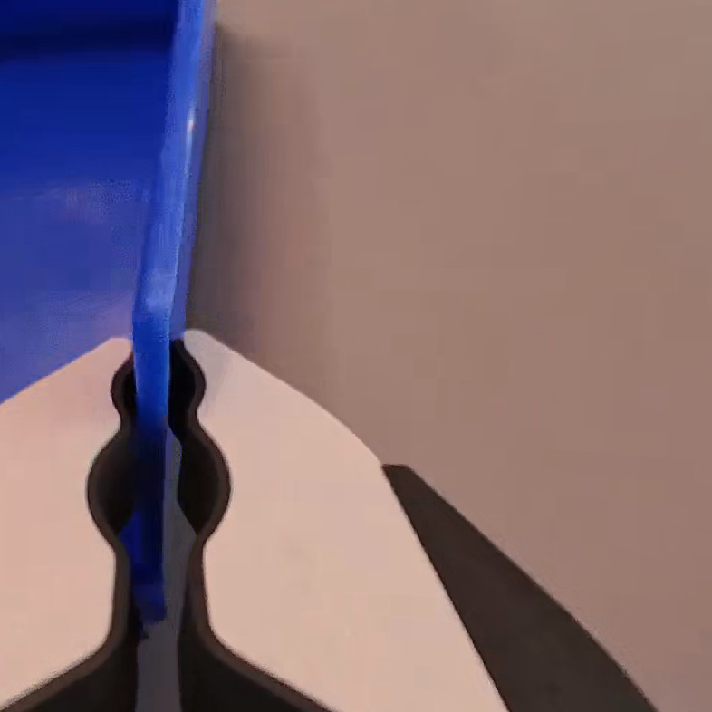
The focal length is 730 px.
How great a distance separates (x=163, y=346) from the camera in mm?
105

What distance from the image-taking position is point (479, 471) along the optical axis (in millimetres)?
212

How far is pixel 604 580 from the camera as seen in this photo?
0.648 feet

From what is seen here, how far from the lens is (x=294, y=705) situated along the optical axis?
65 millimetres

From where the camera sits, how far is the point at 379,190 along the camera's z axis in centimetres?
27.8

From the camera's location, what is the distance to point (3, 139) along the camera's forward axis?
0.268 m

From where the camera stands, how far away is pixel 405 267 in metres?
0.255

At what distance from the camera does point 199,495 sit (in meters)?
0.098
